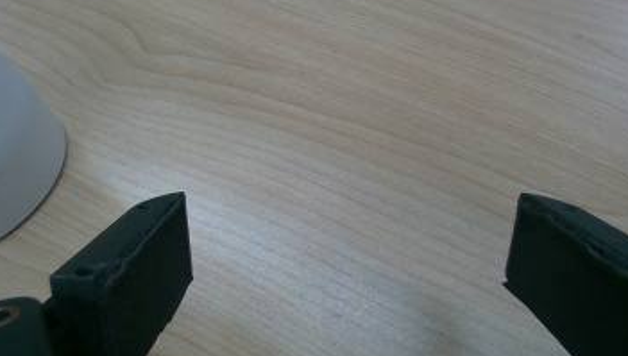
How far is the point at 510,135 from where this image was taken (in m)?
0.162

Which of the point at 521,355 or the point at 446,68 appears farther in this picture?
the point at 446,68

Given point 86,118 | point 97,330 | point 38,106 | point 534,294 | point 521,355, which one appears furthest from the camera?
point 86,118

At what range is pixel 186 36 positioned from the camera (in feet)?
0.658

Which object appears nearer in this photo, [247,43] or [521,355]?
[521,355]

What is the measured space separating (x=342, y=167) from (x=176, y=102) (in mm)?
83

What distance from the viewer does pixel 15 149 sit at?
13.8 cm

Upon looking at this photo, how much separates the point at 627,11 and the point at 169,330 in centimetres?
25.8

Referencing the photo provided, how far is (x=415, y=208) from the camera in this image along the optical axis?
146mm

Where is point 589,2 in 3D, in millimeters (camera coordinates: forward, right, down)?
(204, 144, -92)

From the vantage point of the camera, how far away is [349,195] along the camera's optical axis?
0.492ft

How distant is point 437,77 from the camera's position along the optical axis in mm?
180

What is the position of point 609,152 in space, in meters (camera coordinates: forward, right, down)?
(0.155, 0.119, -0.010)

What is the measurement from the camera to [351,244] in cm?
14.0

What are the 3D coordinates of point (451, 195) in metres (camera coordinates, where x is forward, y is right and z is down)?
(0.148, 0.053, 0.007)

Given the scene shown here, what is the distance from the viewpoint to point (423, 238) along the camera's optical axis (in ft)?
0.458

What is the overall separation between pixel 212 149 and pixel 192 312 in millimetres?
66

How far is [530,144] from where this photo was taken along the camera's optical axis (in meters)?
0.159

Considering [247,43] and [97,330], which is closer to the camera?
[97,330]

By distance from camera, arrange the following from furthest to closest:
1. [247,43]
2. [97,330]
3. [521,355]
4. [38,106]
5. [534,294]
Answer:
[247,43]
[38,106]
[521,355]
[534,294]
[97,330]

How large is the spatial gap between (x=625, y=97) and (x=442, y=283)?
123 mm

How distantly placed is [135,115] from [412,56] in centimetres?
13.2

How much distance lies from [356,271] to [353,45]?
0.113 m
